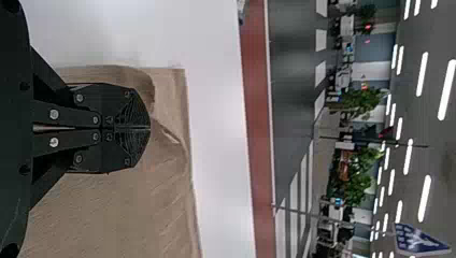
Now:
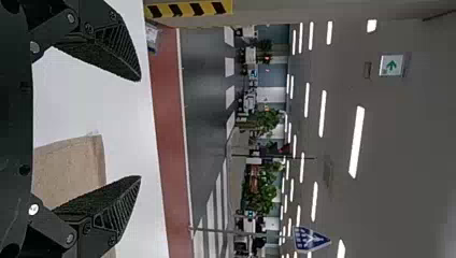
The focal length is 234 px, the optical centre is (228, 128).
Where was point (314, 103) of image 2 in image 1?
[434, 78]
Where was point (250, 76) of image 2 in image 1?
[344, 51]
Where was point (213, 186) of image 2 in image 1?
[298, 168]
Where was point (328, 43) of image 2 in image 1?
out of view
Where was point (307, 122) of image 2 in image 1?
[419, 102]
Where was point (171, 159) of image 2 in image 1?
[256, 136]
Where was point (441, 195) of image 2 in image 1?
out of view
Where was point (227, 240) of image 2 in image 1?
[310, 223]
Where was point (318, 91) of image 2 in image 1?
[442, 63]
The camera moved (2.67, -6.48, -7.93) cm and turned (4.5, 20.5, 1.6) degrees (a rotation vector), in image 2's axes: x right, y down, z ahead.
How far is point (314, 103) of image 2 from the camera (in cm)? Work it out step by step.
In image 1: (434, 78)
Lens distortion: small
With the camera's turn undone = (434, 78) rotated by (-4.5, -20.5, -1.6) degrees = (315, 101)
Disparity in y = 101 - 103 = -2 px, too small to triangulate
Estimated depth ~ 735.0 cm
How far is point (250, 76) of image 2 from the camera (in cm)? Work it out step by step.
In image 1: (344, 51)
Lens distortion: small
With the camera's turn undone = (344, 51) rotated by (-4.5, -20.5, -1.6) degrees = (249, 76)
Disparity in x = 249 - 250 = -1 px, too small to triangulate
Estimated depth ~ 1130.1 cm
